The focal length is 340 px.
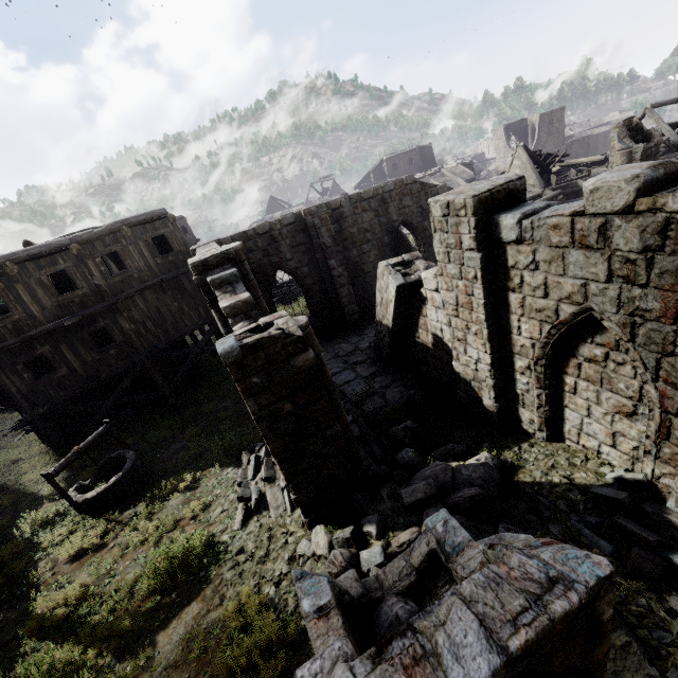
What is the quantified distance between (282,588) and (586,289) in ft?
23.3

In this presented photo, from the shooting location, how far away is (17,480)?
44.2 feet

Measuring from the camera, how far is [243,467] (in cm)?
1022

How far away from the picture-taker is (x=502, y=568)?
56.3 inches

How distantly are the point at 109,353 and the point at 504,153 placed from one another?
177 feet

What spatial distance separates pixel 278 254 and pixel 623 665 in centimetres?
1480

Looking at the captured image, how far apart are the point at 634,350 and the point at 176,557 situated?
911cm

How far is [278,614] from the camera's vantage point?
5.56m

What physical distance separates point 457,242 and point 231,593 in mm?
7926

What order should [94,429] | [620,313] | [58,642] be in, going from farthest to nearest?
[94,429] > [58,642] > [620,313]

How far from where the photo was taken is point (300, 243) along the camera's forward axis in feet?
50.4

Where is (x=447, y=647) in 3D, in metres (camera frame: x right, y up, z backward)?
(0.39, -1.11, -1.21)

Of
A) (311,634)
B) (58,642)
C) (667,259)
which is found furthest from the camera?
(58,642)

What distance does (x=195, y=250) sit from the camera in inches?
536

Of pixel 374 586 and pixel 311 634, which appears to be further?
pixel 374 586

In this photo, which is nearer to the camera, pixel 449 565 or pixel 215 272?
pixel 449 565

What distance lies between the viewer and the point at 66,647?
5.93 m

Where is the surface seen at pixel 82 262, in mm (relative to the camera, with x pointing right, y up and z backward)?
(-11077, 3312, -14617)

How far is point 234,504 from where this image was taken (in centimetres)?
873

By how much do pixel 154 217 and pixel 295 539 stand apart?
16.0 m

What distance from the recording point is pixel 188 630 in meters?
5.73

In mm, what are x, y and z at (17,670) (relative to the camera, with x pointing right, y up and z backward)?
(-5576, -5741, -5879)

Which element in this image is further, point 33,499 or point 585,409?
point 33,499
